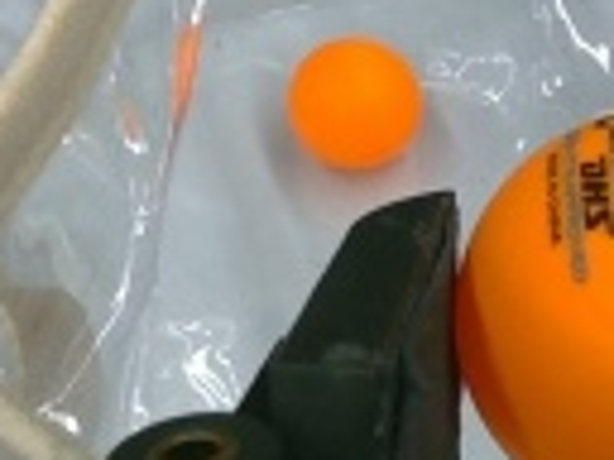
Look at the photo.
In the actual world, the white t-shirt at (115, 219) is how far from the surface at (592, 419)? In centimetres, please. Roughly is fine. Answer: This photo doesn't show any white t-shirt.
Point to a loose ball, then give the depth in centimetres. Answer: (357, 98), 31 centimeters
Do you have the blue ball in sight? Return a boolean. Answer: false
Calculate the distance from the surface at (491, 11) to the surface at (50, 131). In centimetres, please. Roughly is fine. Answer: It comes to 27 centimeters.
